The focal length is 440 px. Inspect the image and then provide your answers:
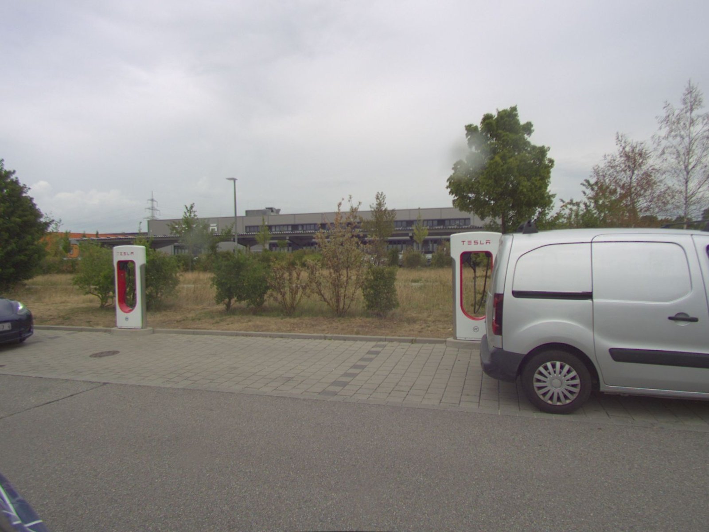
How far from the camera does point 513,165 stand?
1177 centimetres

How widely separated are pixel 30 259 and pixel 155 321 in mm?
12472

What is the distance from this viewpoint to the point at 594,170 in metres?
20.9

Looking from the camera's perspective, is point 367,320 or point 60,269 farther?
point 60,269

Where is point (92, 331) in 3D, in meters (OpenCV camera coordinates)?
(-5.69, 1.39, 9.51)

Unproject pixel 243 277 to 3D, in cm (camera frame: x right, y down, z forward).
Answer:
(-269, 27, 1065)

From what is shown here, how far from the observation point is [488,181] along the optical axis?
12.0 metres

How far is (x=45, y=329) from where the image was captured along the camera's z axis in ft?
32.8

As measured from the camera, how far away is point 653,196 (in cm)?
2059

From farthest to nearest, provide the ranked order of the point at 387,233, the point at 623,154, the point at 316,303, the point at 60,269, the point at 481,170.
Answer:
the point at 60,269
the point at 387,233
the point at 623,154
the point at 481,170
the point at 316,303

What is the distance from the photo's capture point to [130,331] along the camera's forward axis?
8967mm

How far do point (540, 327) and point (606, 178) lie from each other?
20709 millimetres

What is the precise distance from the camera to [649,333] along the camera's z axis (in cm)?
406

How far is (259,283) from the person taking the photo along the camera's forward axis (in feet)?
34.4

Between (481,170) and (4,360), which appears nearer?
(4,360)

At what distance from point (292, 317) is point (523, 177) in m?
7.16

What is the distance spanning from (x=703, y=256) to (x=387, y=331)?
5.25 meters

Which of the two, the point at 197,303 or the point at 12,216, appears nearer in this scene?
the point at 197,303

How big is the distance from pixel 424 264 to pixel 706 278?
97.6 ft

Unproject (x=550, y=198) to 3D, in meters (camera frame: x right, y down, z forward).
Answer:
(5.64, -1.88, 12.82)

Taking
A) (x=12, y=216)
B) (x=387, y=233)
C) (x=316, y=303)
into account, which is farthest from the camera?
(x=387, y=233)

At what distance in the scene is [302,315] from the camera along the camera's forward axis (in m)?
10.4

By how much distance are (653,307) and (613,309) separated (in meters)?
0.32
